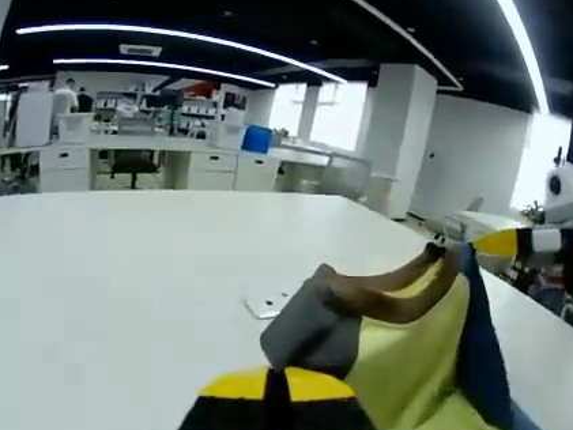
Depth comparison of the spot at 462,354 and the spot at 270,91: the farther is the spot at 270,91.
From the spot at 462,354 to the spot at 176,291 it is 351 mm.
Going straight from the spot at 436,172 to the spot at 270,91 covers 4207 mm.
